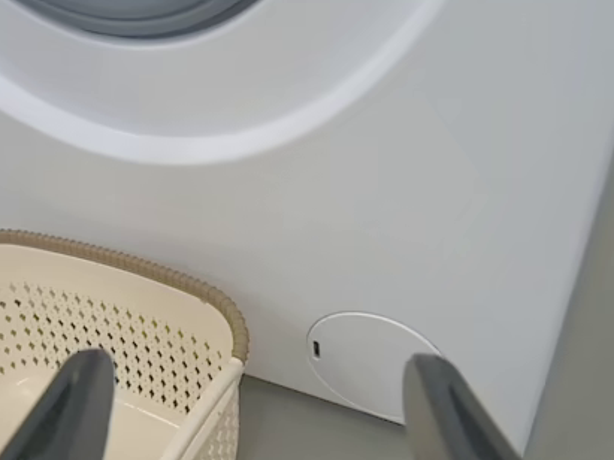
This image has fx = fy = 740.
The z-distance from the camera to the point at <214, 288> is forty-nine centimetres.
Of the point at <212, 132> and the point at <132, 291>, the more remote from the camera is the point at <132, 291>.
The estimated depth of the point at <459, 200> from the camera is thirty-nine centimetres.
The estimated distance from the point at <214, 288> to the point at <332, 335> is nine centimetres.
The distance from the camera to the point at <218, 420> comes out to forty-three centimetres.
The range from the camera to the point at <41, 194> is fifty-four centimetres.
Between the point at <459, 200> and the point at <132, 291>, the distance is twenty-six centimetres.
